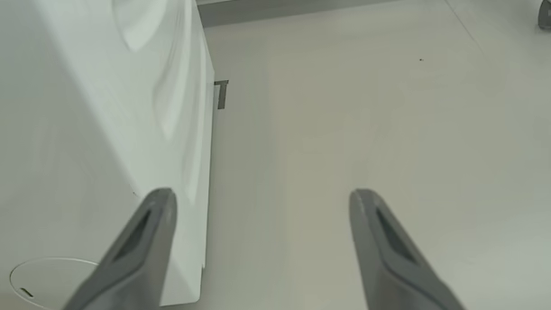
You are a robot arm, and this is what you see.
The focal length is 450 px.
camera-to-spot at (141, 115) distance: 31.4 cm
more distant of the washing machine located at (10, 63) / the spot at (44, 170): the spot at (44, 170)
measured depth of the spot at (472, 12): 80.3 cm
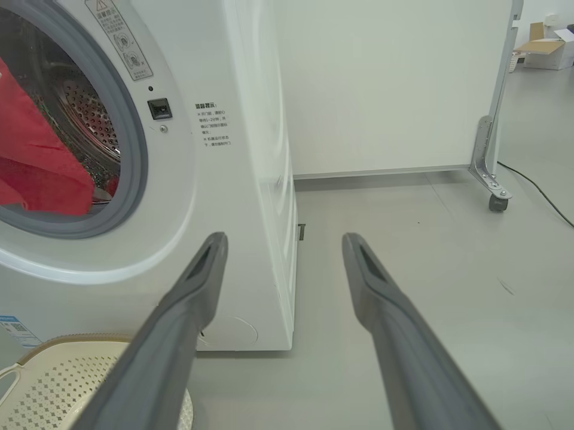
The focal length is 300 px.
camera-to-blue sticker located at (13, 323) distance: 49.9 cm
more distant of the spot at (541, 71) / the black square latch located at (159, 108): the spot at (541, 71)
measured depth of the spot at (147, 18): 23.0 cm
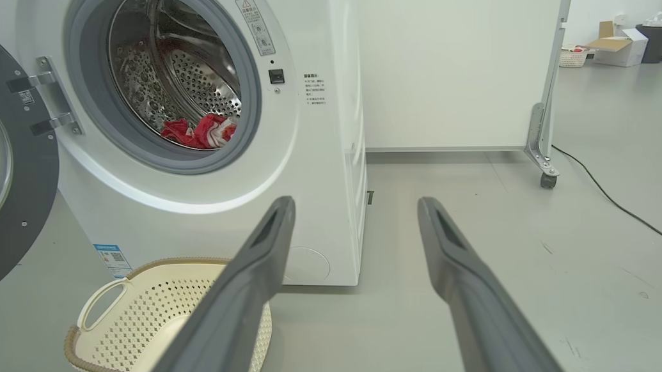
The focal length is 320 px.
camera-to-white washing machine located at (318, 139) distance: 47.2 cm
more distant of the spot at (419, 16) / the spot at (501, 260): the spot at (419, 16)
measured depth of the cream basket located at (126, 325): 55.0 cm
